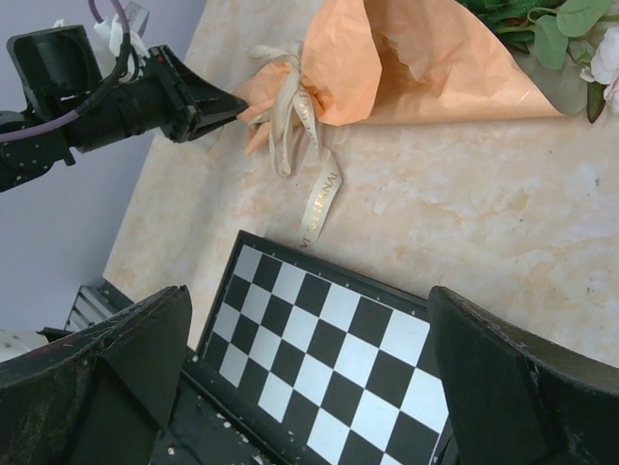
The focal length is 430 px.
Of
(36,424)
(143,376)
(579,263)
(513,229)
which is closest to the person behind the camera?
(36,424)

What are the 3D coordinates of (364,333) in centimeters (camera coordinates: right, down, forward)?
(4.8, 8.7, 37.0)

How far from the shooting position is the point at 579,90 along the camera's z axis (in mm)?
326

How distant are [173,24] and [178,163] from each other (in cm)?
31.7

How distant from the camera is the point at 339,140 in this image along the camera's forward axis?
1.652 ft

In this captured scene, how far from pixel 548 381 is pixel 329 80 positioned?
0.389 m

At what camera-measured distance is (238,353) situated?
464 millimetres

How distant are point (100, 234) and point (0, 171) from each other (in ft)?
1.520

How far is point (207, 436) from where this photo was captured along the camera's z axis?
508 millimetres

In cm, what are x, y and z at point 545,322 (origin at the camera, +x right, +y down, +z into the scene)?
(17.7, 6.8, 31.6)

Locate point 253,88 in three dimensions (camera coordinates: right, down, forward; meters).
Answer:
(-0.074, -0.188, 0.564)

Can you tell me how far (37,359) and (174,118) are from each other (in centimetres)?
45.8

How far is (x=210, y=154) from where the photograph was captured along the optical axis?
0.673 metres

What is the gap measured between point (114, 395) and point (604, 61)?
34.4cm

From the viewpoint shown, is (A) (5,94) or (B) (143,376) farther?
(A) (5,94)

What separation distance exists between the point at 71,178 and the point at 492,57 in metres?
0.731

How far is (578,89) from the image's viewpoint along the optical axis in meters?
0.326

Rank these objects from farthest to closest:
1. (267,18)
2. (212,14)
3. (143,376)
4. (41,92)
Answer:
1. (212,14)
2. (267,18)
3. (41,92)
4. (143,376)

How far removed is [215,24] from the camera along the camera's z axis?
0.774 meters

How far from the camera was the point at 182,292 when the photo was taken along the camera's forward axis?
0.462 ft

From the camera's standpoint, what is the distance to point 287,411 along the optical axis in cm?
40.2

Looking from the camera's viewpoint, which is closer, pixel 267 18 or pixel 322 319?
pixel 322 319

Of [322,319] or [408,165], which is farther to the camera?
[408,165]
